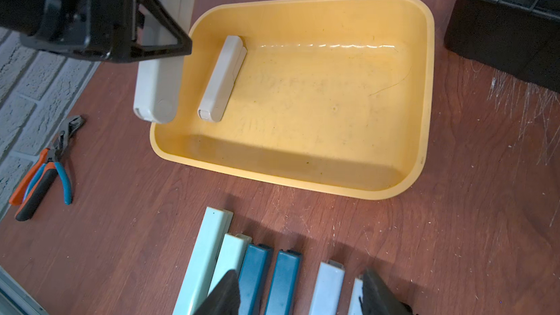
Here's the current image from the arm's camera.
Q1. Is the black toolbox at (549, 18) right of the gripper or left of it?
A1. Right

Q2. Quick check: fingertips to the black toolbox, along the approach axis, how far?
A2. 0.174 m

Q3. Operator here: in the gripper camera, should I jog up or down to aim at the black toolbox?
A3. Up

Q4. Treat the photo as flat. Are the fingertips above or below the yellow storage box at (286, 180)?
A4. Below

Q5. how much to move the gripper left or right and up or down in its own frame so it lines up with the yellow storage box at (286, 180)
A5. 0.021 m to the left; 0.045 m down

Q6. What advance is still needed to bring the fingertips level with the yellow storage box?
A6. 0.145 m

